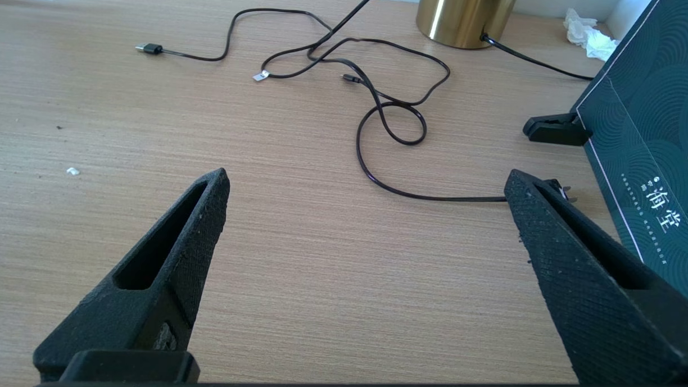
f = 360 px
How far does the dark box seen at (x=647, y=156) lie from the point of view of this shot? approximately 29.7 centimetres
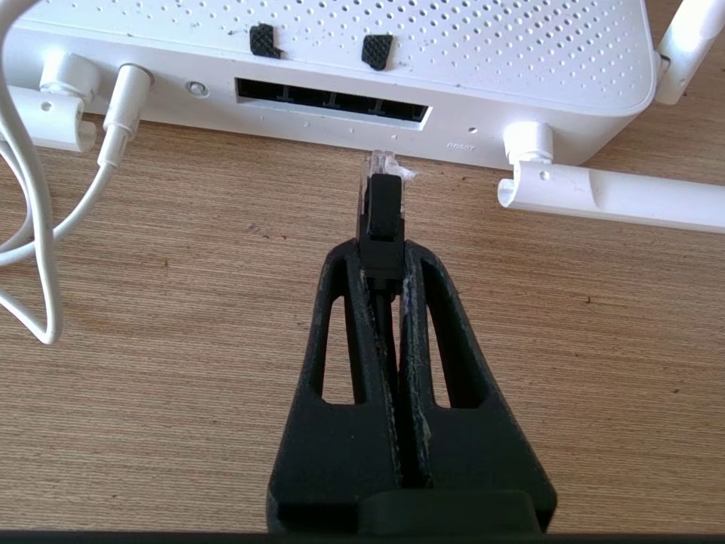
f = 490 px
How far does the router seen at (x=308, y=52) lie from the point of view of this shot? approximately 12.8 centimetres
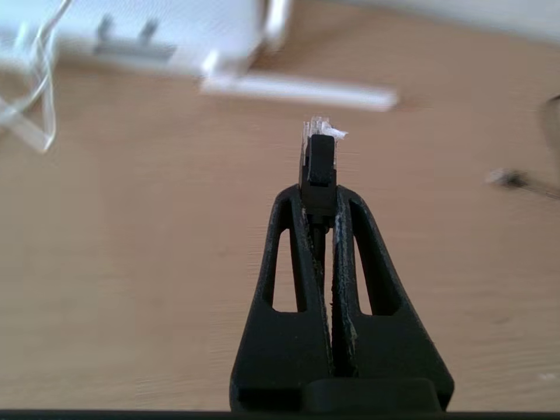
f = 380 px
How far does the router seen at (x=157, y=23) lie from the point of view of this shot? approximately 29.1 centimetres
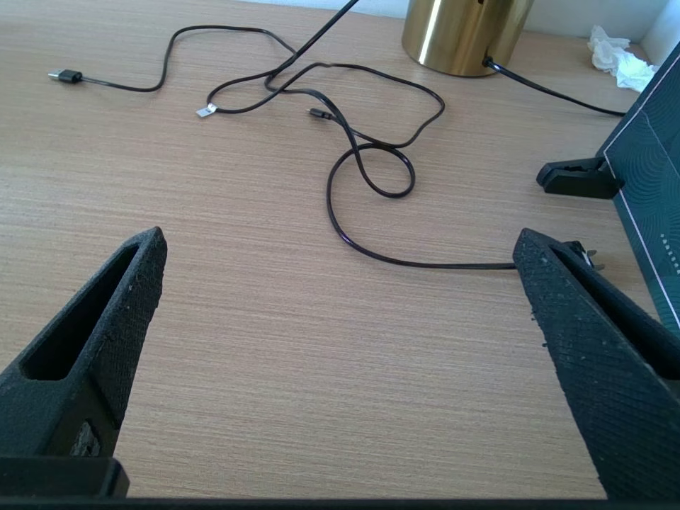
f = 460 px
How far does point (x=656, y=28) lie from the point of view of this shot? approximately 53.0 centimetres
